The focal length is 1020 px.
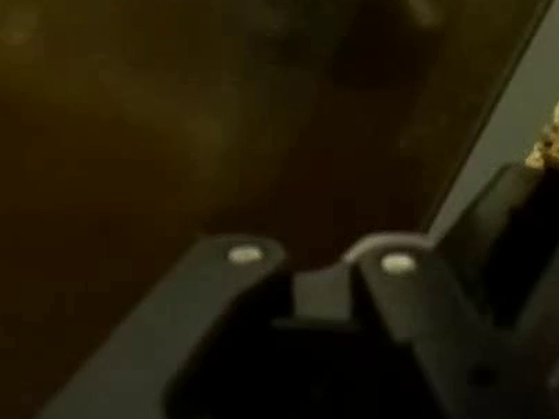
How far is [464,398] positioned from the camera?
0.304 ft

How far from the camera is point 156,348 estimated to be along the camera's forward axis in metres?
0.111

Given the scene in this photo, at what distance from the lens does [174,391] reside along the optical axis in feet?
0.343

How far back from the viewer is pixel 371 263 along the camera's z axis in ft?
0.405

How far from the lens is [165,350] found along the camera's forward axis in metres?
0.111

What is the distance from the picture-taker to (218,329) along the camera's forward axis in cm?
11.4

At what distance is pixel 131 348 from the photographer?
0.112 meters
